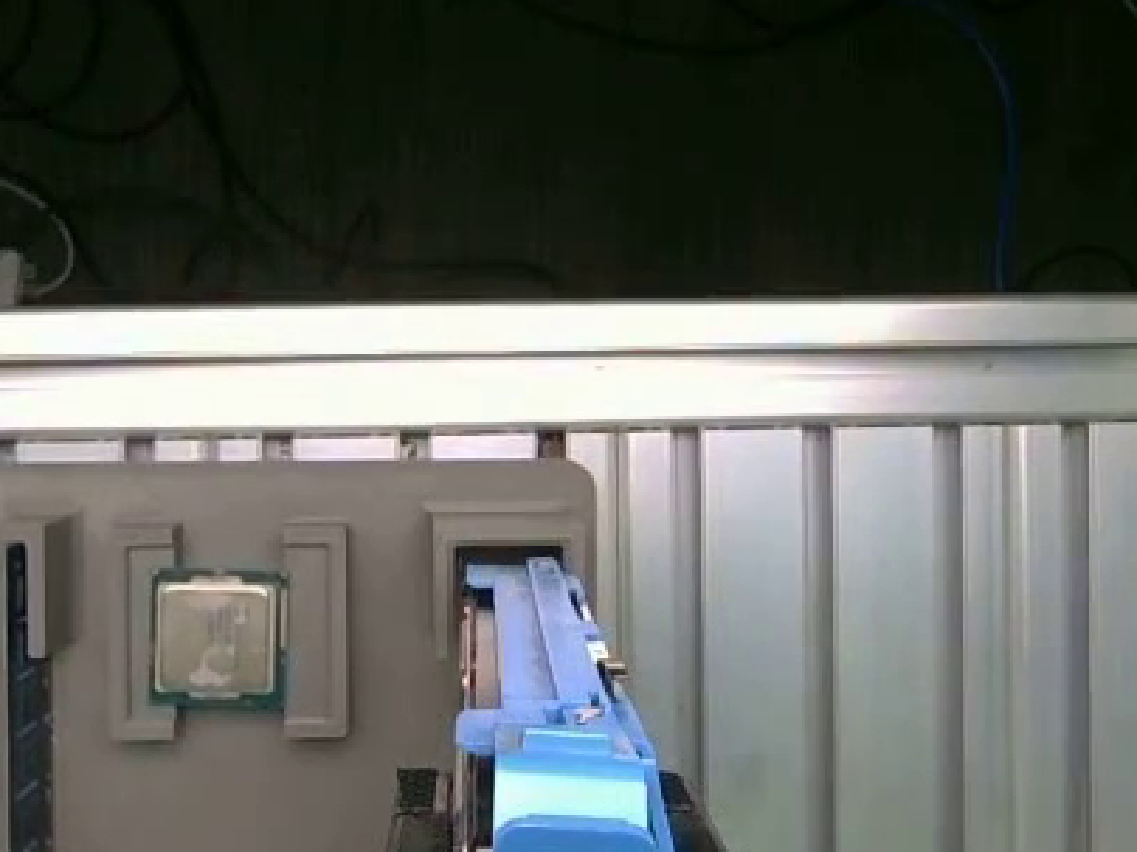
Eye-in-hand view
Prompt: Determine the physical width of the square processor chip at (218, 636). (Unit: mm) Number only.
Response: 36

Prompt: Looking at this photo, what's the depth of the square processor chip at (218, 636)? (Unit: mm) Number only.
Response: 302

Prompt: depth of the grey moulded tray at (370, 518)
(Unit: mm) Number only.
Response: 314

